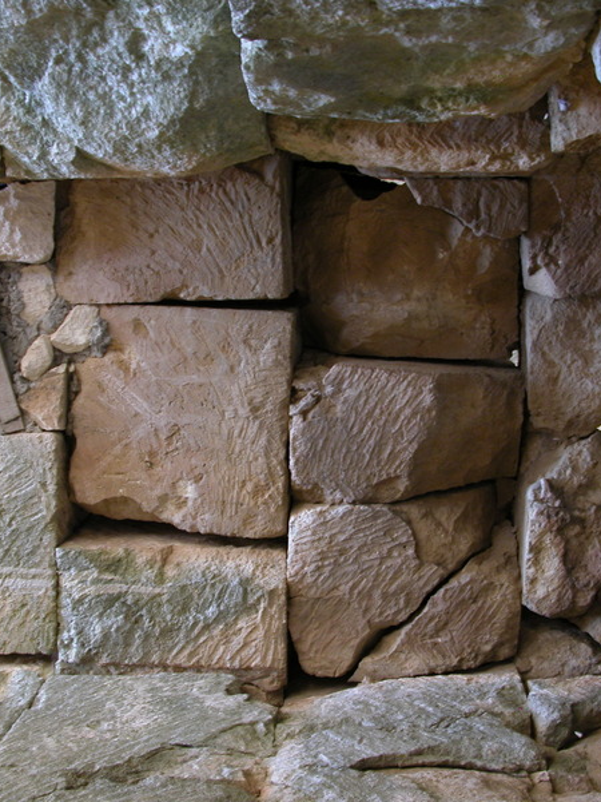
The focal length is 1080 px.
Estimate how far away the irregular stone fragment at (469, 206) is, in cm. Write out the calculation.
Edge pixels: (408, 189), (528, 190)
Real span ≈ 30.5 cm
Apparent span = √((528 − 408)² + (190 − 189)²) = 120 px
Depth = focal length × real span ÷ apparent span = 1080 × 30.5 ÷ 120 = 274.5 cm
